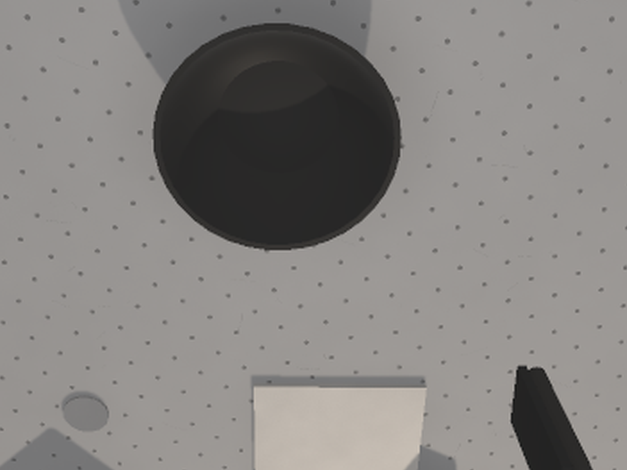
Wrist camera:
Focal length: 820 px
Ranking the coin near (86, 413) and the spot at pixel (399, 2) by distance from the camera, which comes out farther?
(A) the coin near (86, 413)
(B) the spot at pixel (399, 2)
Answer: (A)
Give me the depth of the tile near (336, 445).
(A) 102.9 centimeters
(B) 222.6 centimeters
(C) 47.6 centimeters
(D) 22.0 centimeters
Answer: (C)
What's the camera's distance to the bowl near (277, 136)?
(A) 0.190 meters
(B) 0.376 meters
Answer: (B)
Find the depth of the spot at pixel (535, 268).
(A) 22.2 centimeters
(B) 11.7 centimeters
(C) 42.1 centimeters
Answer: (C)
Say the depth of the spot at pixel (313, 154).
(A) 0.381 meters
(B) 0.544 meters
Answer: (A)
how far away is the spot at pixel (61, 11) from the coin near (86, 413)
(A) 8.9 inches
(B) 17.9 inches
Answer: (A)
